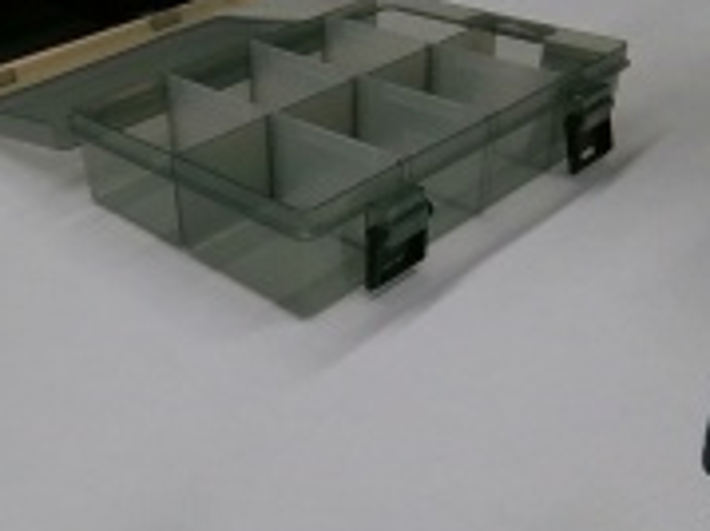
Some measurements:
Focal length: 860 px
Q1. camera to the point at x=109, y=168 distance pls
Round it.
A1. 33 cm

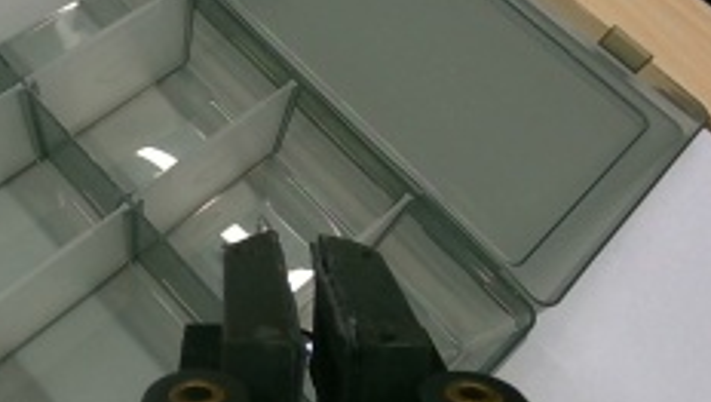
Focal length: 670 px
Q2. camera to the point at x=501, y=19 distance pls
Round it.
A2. 29 cm

